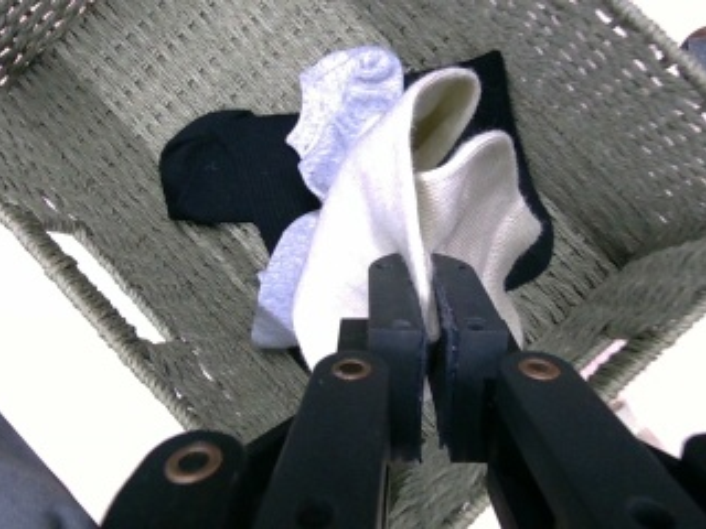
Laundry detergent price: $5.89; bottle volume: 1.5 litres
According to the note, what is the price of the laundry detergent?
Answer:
$5.89
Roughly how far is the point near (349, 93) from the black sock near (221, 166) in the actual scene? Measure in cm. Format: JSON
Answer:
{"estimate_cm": 9.5}
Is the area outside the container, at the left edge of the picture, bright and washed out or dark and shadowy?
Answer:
Bright and washed out
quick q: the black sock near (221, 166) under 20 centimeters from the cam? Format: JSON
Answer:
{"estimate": false}
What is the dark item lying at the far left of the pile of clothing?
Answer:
A sock
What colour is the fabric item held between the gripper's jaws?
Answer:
White
